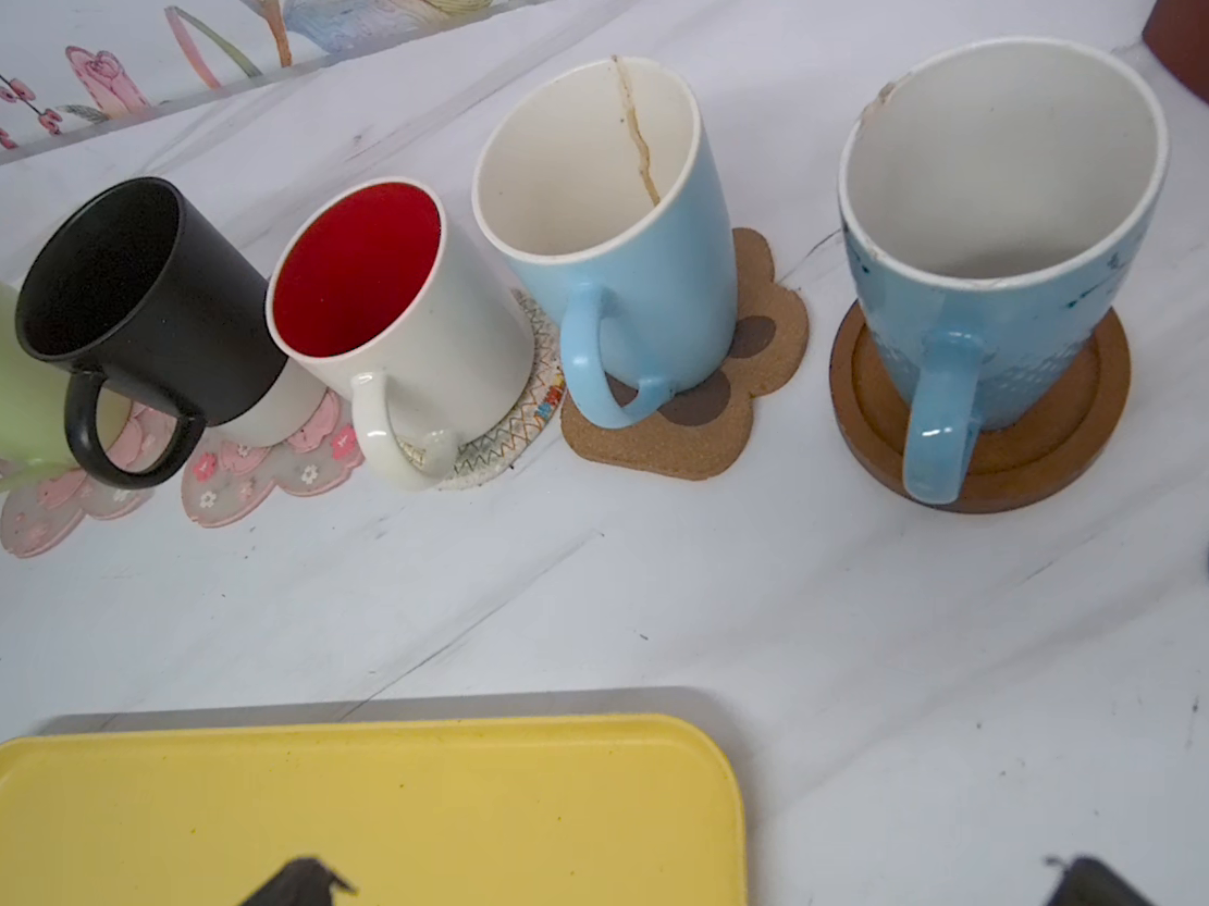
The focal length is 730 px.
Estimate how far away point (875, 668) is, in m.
0.264
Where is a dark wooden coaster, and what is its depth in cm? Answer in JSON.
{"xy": [1034, 458], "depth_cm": 26.6}
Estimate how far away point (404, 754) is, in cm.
30.0
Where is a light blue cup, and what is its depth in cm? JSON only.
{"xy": [1006, 159], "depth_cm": 23.4}
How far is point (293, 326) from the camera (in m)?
0.303
